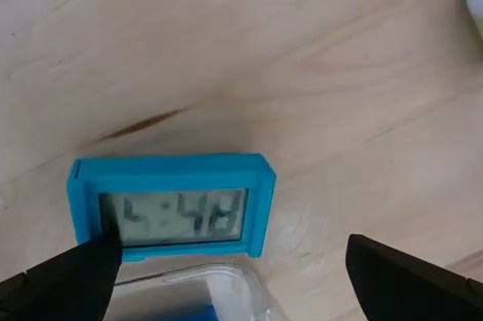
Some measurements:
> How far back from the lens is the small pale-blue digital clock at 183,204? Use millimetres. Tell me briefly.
The small pale-blue digital clock at 183,204 is at a depth of 107 mm.
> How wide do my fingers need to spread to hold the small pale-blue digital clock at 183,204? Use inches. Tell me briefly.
The width across the small pale-blue digital clock at 183,204 works out to 1.3 in.
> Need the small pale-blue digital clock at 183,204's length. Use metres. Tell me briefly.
Judging from the image, the small pale-blue digital clock at 183,204 is about 0.062 m long.
